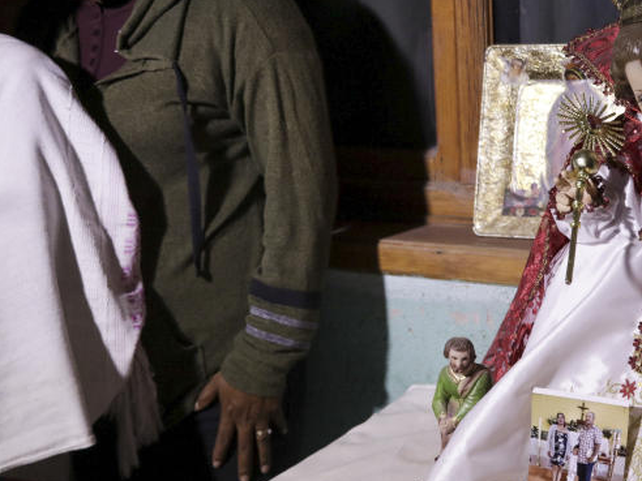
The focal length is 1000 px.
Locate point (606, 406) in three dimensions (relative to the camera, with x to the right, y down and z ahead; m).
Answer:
(0.30, 0.18, 1.06)

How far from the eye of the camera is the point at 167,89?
1307 mm

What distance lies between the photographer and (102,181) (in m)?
1.21

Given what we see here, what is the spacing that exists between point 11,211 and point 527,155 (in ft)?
2.44

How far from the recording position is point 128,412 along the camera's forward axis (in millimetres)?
1322

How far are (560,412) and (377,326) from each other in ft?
1.82

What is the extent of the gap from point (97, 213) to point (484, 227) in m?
0.60

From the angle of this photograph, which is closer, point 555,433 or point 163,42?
point 555,433

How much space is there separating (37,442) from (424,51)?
0.90 metres

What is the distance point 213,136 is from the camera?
1355mm

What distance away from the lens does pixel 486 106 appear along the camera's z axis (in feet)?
4.99

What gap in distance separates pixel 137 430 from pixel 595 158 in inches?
27.2

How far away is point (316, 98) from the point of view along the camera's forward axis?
134 cm

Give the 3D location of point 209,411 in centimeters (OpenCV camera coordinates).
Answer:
(-15, 24, 142)

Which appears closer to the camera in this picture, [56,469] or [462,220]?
[56,469]

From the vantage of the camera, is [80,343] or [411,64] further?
[411,64]

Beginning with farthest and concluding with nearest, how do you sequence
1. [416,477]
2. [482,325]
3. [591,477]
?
[482,325]
[416,477]
[591,477]

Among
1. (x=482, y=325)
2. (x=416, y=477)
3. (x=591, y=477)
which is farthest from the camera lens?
(x=482, y=325)

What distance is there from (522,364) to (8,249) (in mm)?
587

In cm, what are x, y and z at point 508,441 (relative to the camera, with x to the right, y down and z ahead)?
(21, 22, 112)

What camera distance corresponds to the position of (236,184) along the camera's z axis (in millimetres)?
1387

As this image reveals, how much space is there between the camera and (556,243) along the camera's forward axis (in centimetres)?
122

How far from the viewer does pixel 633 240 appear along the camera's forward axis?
1140mm
